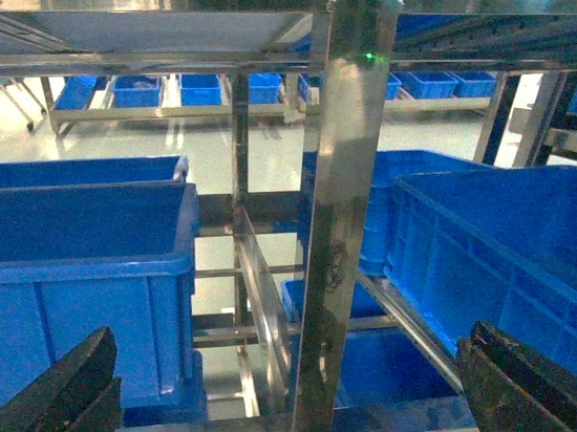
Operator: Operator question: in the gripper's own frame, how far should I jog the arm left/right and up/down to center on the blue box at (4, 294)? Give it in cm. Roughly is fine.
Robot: Left 23 centimetres, then down 17 centimetres
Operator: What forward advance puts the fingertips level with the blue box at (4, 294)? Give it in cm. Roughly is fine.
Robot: Roughly 22 centimetres
